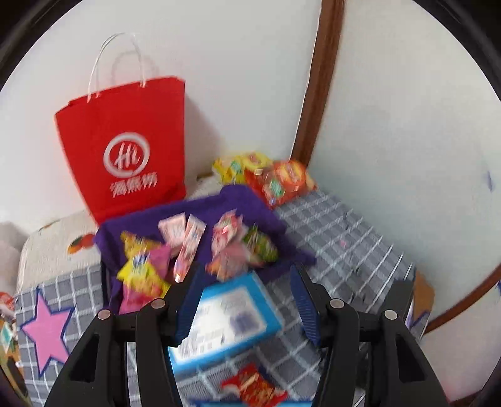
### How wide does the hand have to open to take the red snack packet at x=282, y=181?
Approx. 9.9 centimeters.

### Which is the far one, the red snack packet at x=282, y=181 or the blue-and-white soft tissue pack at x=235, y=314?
The red snack packet.

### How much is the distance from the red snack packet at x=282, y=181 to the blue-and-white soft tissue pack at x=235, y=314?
Approx. 33.4 centimeters.

